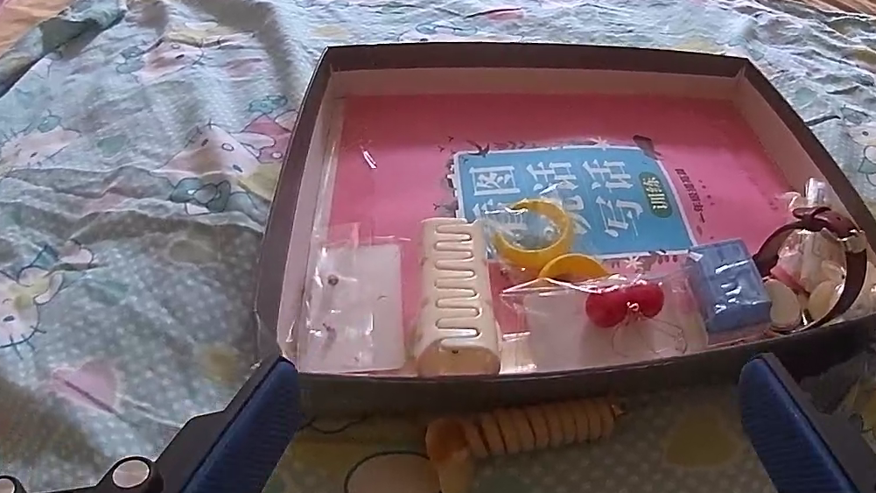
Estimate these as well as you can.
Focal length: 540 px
If a cursor moved straight across the picture from left to right, would it pass the yellow spiral clip @ (x=518, y=433) before the brown-strap watch?
Yes.
Imagine a barrier running down the right edge of the frame. Which would be nearer to it sideways, the brown-strap watch or the cream comb clip @ (x=452, y=297)?
The brown-strap watch.
Reading the photo row by row from the top, which of the yellow spiral clip @ (x=518, y=433) or the brown-strap watch would you reach first?
The brown-strap watch.
In a NumPy image array indexed as img[row, col] with row 0 at the top, is the row index of the cream comb clip @ (x=452, y=297) smaller than that of the yellow spiral clip @ (x=518, y=433)?
Yes.
Assuming grippers parked at each side edge of the image and the closer one picks things up, will the right gripper pick up the blue box @ (x=732, y=288)?
Yes.
